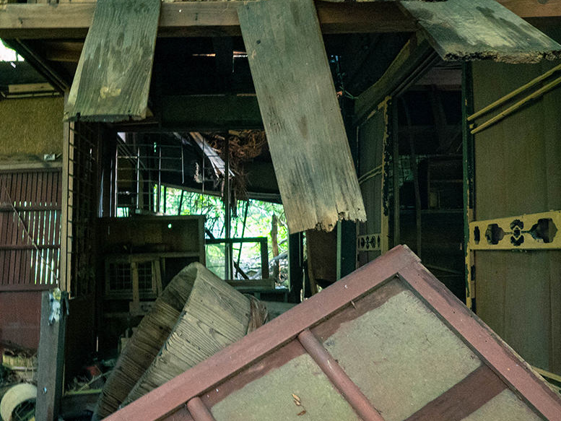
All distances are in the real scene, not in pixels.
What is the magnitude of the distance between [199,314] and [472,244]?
295cm

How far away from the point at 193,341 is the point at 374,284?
2.87 ft

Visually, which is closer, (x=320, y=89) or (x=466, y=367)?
(x=466, y=367)

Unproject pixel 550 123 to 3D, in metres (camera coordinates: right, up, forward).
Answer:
(1.71, 0.56, 3.78)

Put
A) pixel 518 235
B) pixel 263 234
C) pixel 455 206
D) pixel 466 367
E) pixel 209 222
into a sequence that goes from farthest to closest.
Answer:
1. pixel 263 234
2. pixel 209 222
3. pixel 455 206
4. pixel 518 235
5. pixel 466 367

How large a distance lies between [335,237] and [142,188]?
4301mm

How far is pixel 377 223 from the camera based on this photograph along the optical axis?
722 cm

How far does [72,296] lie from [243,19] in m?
4.54

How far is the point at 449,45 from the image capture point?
2.60m

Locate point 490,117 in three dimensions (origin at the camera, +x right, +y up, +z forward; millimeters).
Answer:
(1613, 722, 4547)

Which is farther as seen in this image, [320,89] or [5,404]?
[5,404]

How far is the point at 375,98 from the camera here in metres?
6.72

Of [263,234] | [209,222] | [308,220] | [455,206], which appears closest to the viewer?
[308,220]

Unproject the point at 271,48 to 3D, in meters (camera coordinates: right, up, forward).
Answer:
(-0.06, 0.86, 3.00)

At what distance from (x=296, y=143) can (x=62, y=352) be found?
1.66 metres

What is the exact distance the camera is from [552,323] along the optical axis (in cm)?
377

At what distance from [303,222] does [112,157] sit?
6.99m

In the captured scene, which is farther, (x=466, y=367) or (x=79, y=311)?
(x=79, y=311)

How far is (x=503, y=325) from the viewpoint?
4320 mm

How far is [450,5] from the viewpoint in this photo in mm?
3048

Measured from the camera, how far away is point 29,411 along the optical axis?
529 centimetres

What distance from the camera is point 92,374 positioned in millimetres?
6594

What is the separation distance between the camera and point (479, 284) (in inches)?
183
